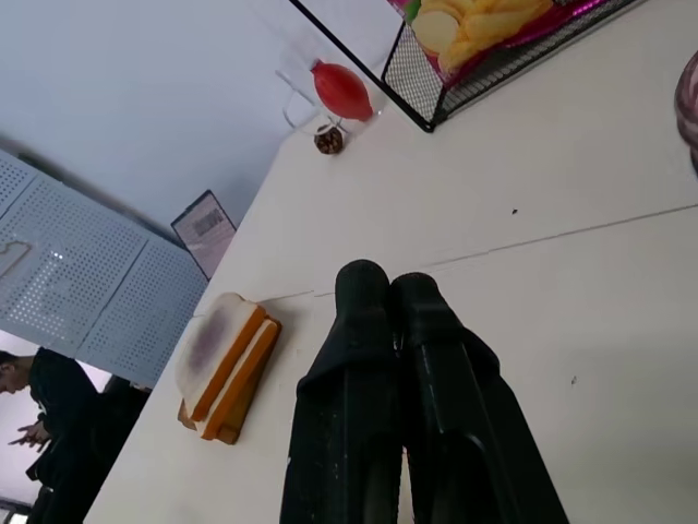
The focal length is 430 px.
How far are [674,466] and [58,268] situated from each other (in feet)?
5.237

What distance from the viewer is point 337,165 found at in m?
0.530

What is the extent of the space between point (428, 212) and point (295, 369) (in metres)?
0.161

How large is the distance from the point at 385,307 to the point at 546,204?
178 mm

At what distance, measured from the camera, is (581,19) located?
0.285 meters

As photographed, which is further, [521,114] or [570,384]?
[521,114]

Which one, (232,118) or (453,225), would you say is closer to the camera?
(453,225)

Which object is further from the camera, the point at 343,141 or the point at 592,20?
the point at 343,141

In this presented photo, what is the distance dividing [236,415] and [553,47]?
36.4cm

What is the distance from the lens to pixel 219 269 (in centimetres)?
71.7

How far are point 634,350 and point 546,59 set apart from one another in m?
0.226

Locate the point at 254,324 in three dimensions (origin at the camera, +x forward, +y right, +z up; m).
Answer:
(0.371, -0.075, -0.052)

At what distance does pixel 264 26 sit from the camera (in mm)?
639

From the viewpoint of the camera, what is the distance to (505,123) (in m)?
0.297

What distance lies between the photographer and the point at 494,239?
24.5 cm

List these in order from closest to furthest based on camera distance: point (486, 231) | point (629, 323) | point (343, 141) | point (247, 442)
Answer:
point (629, 323) < point (486, 231) < point (247, 442) < point (343, 141)

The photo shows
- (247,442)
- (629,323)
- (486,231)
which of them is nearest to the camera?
(629,323)

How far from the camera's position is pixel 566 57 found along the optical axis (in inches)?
11.13

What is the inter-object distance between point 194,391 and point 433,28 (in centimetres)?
34.6

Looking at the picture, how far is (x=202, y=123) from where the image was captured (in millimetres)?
893

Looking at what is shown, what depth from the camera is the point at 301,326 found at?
1.241ft

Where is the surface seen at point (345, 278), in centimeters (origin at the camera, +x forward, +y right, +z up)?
(9.6, 0.1, -0.3)

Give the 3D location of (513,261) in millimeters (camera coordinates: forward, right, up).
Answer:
(226, 89, 1)
